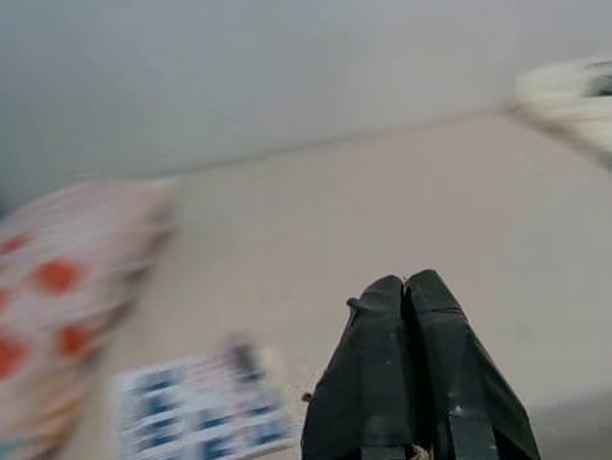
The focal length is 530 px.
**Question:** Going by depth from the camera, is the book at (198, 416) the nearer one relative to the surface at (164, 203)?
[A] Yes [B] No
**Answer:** A

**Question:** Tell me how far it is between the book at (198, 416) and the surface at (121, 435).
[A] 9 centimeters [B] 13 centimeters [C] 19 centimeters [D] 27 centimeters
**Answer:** A

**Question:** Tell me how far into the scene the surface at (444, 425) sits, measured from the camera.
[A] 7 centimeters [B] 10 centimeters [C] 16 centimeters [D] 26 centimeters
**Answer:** A

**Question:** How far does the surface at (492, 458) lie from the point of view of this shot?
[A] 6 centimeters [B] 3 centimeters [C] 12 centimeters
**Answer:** A

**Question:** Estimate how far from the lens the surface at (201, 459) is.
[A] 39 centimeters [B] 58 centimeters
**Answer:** B

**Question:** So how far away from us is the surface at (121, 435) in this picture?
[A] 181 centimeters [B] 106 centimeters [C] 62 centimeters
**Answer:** C

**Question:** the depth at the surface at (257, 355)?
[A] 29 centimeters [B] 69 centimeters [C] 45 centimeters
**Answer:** B

